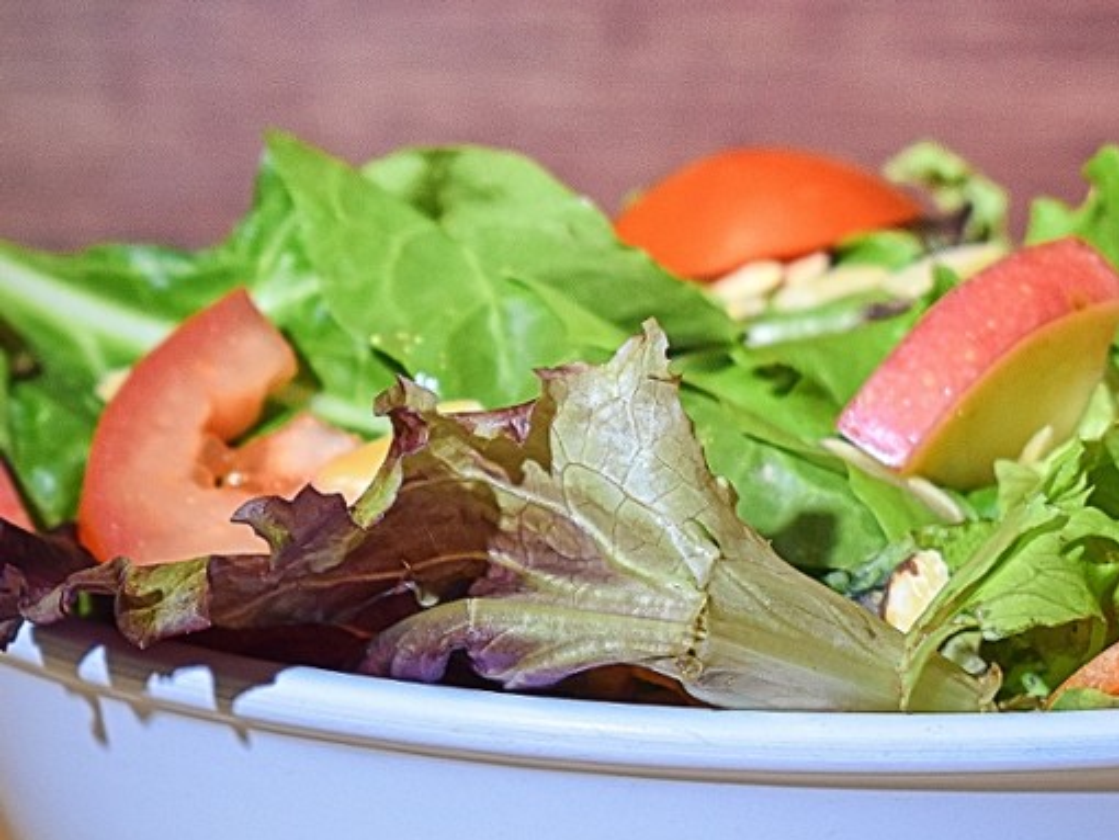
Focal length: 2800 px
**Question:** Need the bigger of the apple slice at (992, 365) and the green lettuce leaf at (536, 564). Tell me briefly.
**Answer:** Going with the green lettuce leaf.

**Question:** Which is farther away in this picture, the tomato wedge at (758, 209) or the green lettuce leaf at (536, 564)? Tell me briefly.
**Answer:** Farther: the tomato wedge

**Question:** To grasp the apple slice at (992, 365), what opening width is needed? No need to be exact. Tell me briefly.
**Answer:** 1 in or so.

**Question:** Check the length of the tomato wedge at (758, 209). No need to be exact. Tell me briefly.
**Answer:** 2 in end to end.

